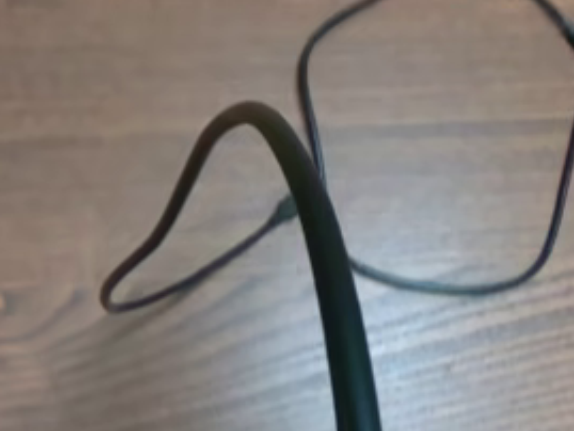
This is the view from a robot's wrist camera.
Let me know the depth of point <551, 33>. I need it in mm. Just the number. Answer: 460
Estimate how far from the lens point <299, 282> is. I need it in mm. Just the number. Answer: 403
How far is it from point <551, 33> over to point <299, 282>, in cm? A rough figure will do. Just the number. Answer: 24
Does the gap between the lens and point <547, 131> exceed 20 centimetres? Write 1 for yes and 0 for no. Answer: 1
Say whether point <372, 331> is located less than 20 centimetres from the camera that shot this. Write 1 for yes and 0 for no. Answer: 0
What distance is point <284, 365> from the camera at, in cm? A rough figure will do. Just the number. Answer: 39
